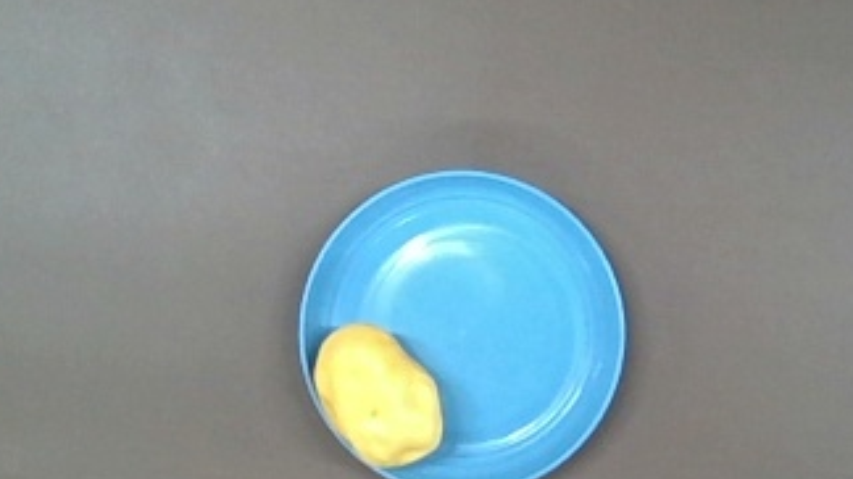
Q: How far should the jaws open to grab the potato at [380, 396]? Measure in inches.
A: Roughly 2.4 inches.
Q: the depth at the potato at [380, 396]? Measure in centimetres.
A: Somewhere near 59.3 centimetres.
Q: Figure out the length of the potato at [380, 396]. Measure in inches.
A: 3.6 inches end to end.
